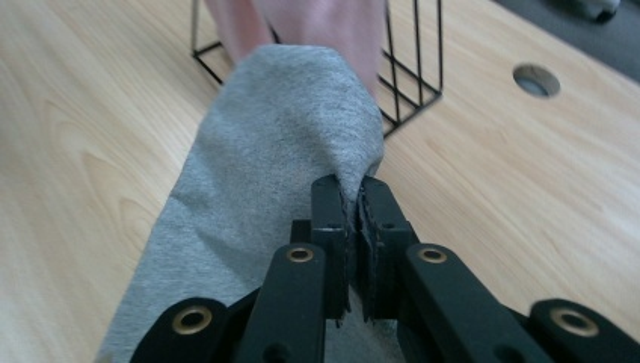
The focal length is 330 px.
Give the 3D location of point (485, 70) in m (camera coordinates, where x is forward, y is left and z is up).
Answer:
(0.346, -0.176, 0.118)

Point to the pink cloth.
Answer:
(317, 23)

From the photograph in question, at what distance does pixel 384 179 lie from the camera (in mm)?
271

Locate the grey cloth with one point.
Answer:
[257, 197]

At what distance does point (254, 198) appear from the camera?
17.1 cm

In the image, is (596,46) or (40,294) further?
(596,46)

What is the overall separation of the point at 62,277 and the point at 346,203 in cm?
22.0

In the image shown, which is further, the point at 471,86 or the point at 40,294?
the point at 471,86

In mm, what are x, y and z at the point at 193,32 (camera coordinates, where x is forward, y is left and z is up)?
(335, 129, 153)

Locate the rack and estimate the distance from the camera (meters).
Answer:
(406, 71), 0.333 meters

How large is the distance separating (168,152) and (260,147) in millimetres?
143

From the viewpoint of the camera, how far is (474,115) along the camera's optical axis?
0.313 m

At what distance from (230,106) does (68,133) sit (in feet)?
0.613

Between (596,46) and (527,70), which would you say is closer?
(527,70)

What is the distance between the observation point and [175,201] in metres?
0.227

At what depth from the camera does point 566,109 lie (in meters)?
0.325

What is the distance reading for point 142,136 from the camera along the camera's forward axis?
0.901ft

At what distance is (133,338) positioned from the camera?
0.194m

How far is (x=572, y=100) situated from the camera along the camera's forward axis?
0.332 m

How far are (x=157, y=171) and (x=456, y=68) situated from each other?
12.06 inches
